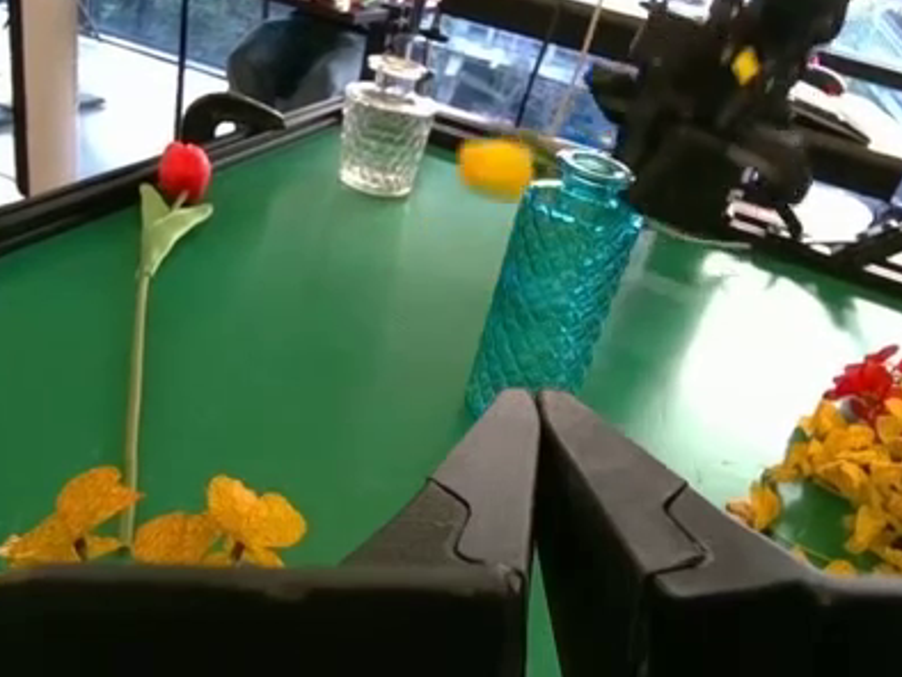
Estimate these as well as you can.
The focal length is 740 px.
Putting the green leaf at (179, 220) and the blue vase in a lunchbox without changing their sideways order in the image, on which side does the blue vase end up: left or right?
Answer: Right.
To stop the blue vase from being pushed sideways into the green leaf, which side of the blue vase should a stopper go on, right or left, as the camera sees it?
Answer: Left.
